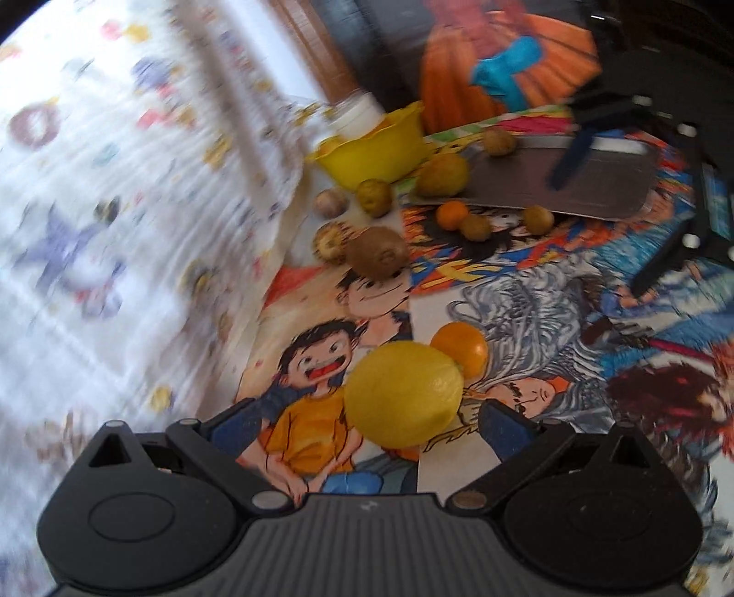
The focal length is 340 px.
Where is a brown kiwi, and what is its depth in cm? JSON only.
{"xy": [378, 251], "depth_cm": 29.4}
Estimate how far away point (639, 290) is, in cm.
14.6
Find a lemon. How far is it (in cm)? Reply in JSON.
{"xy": [403, 392], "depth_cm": 15.6}
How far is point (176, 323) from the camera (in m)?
0.170
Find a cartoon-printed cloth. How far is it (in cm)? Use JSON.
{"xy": [151, 160], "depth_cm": 17.2}
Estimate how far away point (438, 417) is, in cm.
15.7
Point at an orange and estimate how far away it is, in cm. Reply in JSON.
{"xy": [459, 340], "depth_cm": 18.8}
